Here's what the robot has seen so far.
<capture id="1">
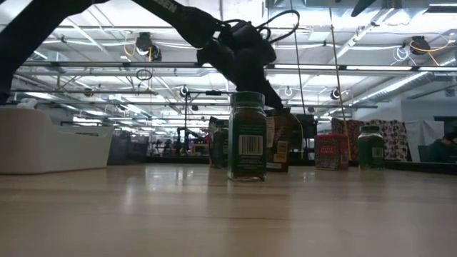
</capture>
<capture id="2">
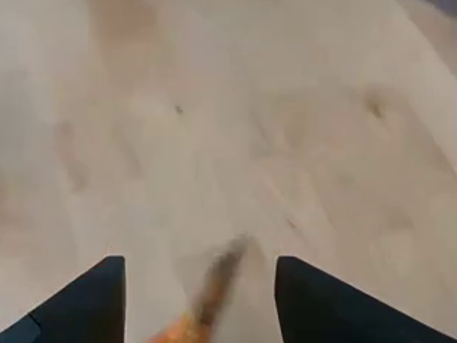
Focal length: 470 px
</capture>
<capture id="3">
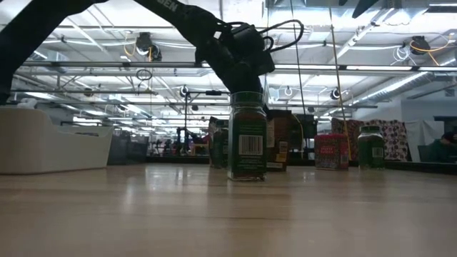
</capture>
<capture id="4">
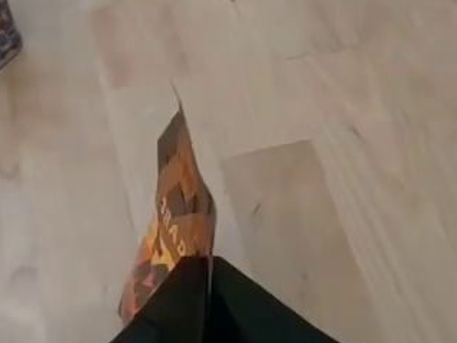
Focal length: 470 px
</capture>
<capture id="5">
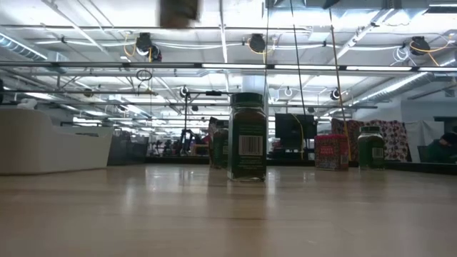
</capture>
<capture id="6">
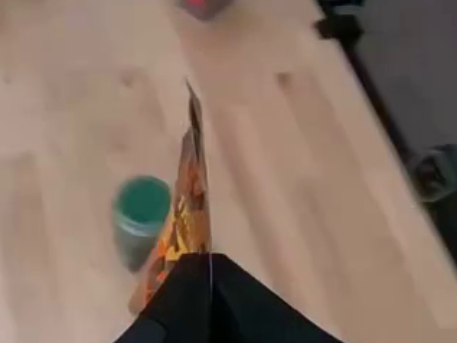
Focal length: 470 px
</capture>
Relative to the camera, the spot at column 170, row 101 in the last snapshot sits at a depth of 51.3 cm.
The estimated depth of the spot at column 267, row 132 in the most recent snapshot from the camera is 52.0 cm.
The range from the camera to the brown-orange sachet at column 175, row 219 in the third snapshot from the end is 12.9 cm.
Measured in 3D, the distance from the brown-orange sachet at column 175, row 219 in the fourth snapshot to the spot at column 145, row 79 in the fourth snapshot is 12.9 cm.
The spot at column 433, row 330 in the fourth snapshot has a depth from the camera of 21.3 cm.
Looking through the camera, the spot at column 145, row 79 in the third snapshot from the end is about 24.0 cm away.
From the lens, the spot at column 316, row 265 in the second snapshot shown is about 25.8 cm away.
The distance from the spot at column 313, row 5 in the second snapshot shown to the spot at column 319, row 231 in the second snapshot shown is 18.9 cm.
